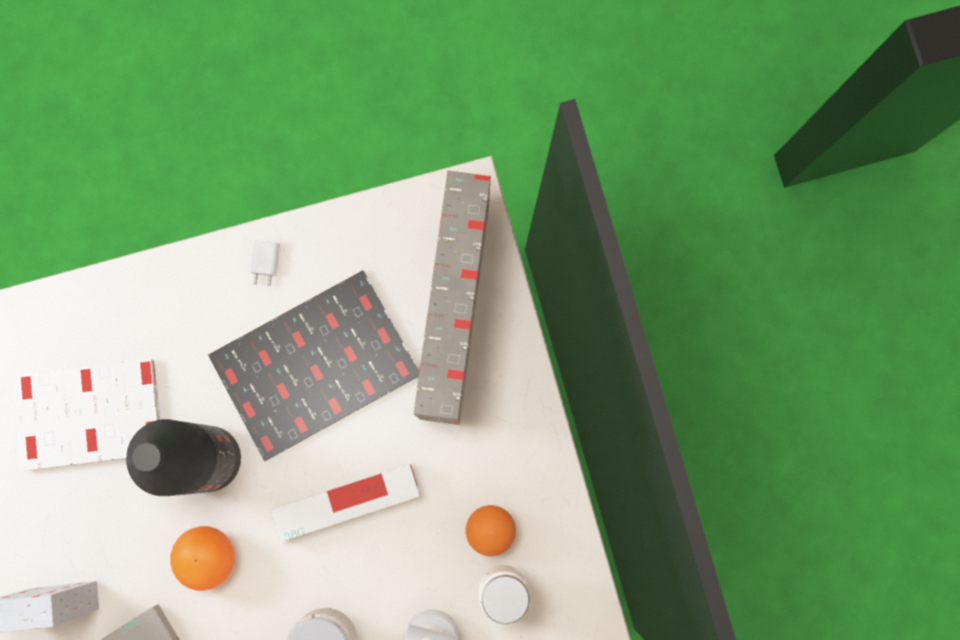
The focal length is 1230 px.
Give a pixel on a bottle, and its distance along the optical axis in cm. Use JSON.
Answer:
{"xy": [182, 458], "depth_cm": 136.7}

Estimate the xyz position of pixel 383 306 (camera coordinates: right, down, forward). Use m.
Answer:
(-0.129, -0.018, 1.644)

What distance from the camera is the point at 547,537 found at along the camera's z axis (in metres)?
1.62

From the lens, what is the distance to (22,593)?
1517 mm

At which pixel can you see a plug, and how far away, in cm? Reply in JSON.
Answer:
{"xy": [265, 259], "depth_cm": 164.1}

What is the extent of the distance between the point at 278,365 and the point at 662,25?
1408 millimetres

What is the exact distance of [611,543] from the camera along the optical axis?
8.155ft

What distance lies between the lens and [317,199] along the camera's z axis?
102.82 inches

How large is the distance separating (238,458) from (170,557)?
15.1cm

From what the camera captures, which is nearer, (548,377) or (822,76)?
(548,377)

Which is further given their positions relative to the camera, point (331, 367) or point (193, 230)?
point (193, 230)

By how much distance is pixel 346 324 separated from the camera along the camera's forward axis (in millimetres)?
1640

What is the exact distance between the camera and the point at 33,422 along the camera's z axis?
1.61 m

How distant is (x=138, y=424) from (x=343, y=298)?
0.32 meters

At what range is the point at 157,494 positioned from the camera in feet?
4.55

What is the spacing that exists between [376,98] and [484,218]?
4.061 feet

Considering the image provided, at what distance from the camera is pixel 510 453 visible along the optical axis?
1631 mm

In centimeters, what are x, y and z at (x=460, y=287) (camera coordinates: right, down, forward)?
(-2.3, -3.9, 146.4)

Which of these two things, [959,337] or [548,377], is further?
[959,337]
